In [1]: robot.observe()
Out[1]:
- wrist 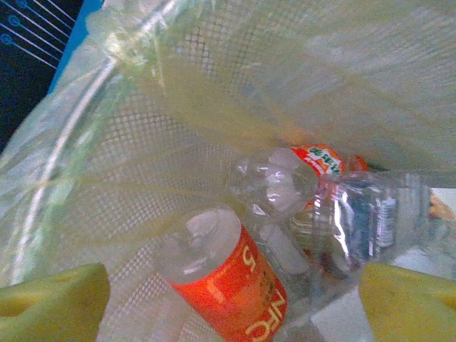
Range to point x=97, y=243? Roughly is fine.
0.14 metres from the camera.
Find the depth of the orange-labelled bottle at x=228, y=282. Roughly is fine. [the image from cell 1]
Roughly 0.16 metres.
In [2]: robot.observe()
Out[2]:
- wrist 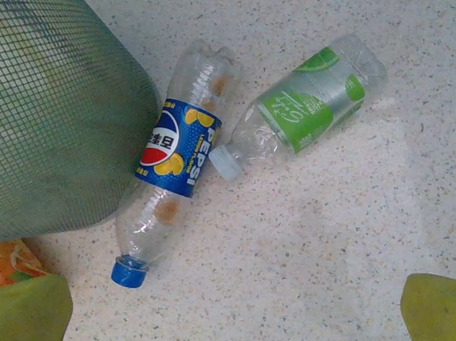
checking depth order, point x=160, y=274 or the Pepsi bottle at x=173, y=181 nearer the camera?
The Pepsi bottle at x=173, y=181.
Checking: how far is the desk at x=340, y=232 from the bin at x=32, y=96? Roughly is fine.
Roughly 0.26 metres in a straight line.
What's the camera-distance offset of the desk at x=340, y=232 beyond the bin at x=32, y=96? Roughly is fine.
The gap is 0.13 metres.
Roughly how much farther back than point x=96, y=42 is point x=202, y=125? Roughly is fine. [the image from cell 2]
Something like 0.05 metres.
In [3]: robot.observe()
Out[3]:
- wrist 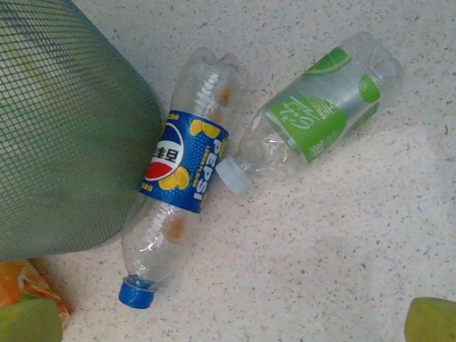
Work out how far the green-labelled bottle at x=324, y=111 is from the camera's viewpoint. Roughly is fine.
Approximately 0.26 metres.
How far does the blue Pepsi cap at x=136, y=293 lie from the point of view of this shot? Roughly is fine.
The depth is 0.29 metres.
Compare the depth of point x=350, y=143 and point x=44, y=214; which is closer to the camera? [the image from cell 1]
Point x=44, y=214, it seems.
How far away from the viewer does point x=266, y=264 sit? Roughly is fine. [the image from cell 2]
Point x=266, y=264 sits about 0.31 metres away.
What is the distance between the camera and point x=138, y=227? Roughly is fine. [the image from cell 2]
The camera is 0.29 metres from point x=138, y=227.
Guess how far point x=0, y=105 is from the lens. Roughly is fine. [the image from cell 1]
Maybe 0.51 metres.
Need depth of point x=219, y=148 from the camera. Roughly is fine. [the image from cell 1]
Somewhere near 0.19 metres.
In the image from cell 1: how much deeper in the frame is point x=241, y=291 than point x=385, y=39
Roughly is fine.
Something like 0.03 metres.
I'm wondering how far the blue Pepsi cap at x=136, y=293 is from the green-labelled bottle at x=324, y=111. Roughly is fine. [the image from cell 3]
Estimated: 0.21 metres.
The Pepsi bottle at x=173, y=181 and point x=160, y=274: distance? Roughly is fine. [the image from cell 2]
My estimate is 0.11 metres.
